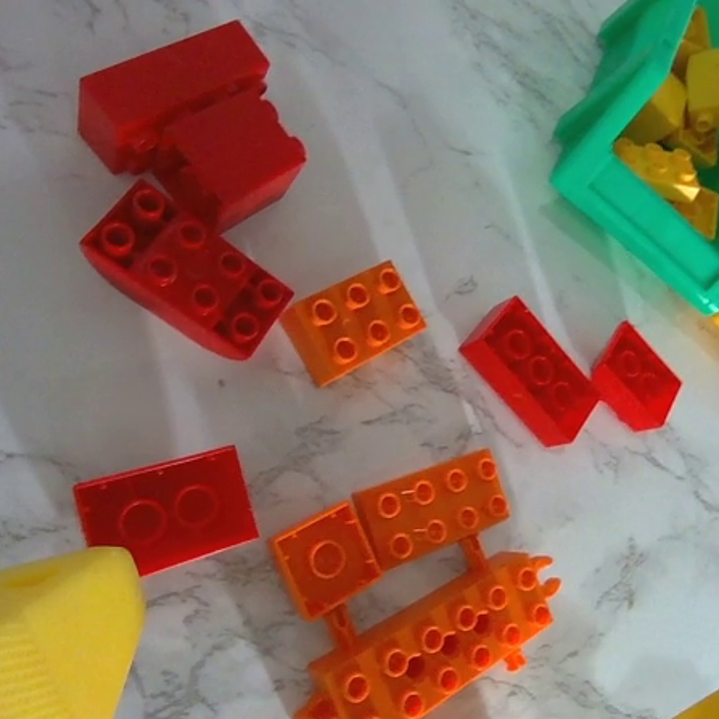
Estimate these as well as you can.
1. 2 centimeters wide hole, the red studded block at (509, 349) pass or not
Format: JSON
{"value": false}
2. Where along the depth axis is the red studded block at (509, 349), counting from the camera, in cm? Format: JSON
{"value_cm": 27}
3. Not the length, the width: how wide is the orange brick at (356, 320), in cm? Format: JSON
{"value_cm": 3}
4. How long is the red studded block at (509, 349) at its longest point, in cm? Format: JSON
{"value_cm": 7}
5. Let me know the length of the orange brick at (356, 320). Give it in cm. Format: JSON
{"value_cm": 5}
